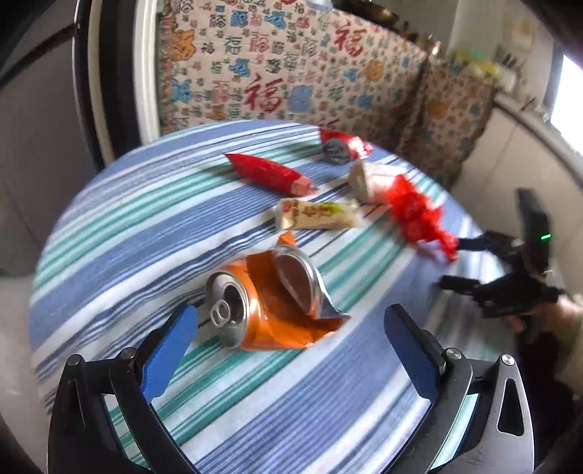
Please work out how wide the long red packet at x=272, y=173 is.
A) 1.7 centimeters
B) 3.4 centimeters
B
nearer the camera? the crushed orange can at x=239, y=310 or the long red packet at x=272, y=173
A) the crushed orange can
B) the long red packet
A
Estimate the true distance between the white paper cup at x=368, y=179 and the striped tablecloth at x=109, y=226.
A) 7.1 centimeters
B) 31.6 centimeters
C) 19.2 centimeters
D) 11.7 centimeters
B
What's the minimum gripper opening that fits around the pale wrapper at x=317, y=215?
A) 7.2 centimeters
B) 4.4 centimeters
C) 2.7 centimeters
C
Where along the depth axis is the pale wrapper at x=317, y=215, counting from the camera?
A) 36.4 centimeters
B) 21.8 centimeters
B
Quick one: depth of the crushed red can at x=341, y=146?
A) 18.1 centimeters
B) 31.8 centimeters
B
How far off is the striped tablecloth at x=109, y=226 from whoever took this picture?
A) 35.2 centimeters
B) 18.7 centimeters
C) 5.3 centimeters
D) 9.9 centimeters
B
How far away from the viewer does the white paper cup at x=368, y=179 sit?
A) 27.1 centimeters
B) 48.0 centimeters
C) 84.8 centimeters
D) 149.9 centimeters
A
